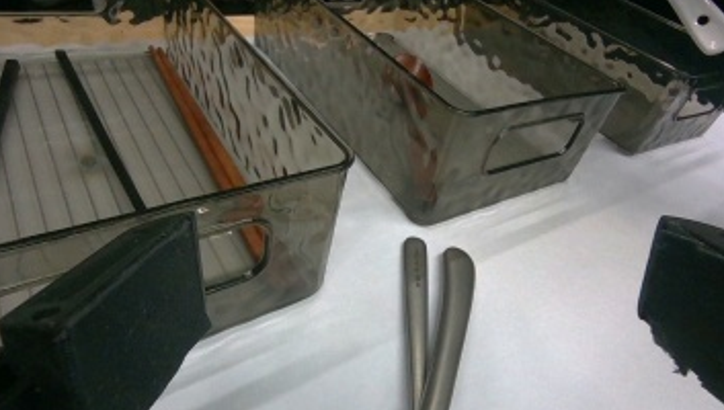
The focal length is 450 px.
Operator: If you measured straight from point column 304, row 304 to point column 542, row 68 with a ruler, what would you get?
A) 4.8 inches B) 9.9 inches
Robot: B
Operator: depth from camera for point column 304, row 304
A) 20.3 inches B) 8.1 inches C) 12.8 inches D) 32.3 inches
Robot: B
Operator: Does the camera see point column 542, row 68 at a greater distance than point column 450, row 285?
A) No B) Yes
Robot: B
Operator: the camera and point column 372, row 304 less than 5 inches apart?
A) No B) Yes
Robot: A
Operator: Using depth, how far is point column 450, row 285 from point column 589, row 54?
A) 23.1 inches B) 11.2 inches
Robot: B
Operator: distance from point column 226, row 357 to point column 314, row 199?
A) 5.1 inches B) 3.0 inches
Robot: B
